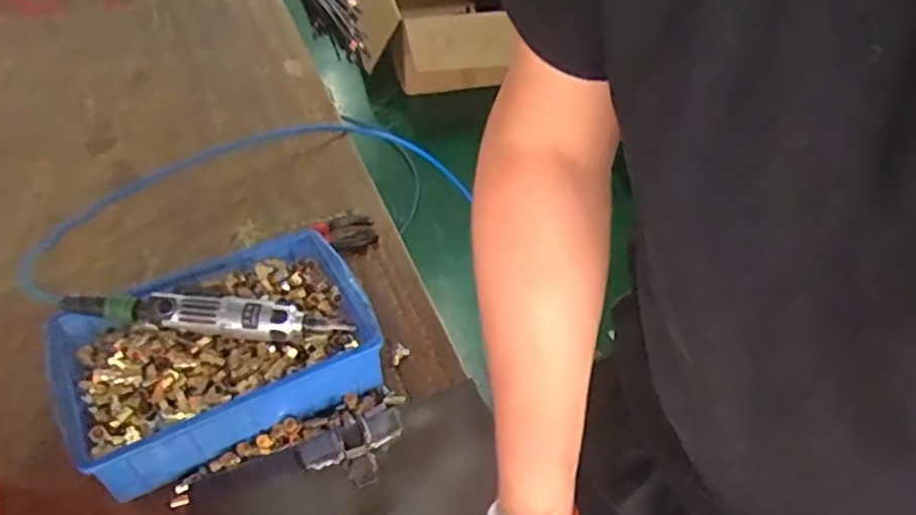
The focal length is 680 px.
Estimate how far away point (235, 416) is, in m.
0.665
